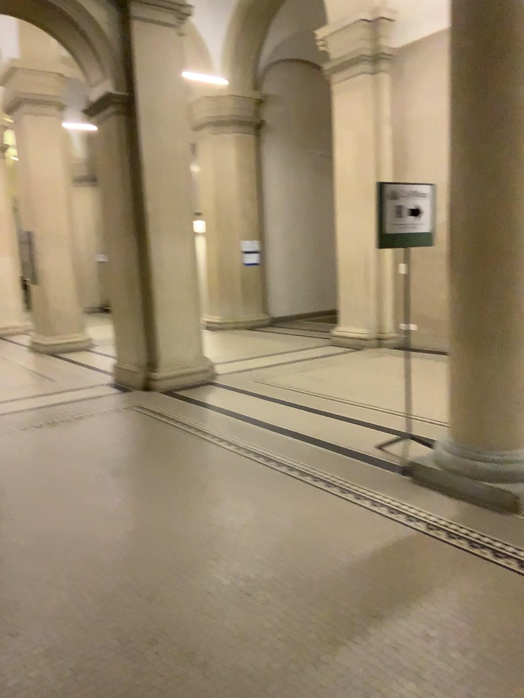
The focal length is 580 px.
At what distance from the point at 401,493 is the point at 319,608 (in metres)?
1.23

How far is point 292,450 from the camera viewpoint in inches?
168

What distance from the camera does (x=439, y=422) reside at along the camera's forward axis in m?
4.65

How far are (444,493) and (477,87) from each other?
2.25 m

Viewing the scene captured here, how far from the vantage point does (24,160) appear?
14.0ft

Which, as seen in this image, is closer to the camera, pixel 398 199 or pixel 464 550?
pixel 464 550

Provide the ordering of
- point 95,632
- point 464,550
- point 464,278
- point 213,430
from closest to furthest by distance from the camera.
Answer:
point 95,632 < point 464,550 < point 464,278 < point 213,430

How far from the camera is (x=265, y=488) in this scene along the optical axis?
3.58m

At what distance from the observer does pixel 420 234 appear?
3709mm

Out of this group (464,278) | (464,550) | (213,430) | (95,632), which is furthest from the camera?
(213,430)

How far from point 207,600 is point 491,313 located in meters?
2.04

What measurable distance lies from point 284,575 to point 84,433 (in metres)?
2.86

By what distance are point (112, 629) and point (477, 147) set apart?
2.91 metres

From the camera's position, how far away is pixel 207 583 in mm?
2531

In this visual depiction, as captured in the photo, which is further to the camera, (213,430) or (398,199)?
(213,430)

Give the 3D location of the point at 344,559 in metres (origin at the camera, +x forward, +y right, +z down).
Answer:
(2.68, 0.38, 1.00)

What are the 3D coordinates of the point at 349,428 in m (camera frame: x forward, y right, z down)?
(4.69, 0.71, 0.70)

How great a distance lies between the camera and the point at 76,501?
138 inches

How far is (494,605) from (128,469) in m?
2.53

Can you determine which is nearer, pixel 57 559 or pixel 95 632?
pixel 95 632

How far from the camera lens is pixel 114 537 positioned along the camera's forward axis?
9.89ft

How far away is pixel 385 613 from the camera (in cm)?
226

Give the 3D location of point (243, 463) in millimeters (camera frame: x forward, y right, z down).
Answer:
(4043, -125, 851)
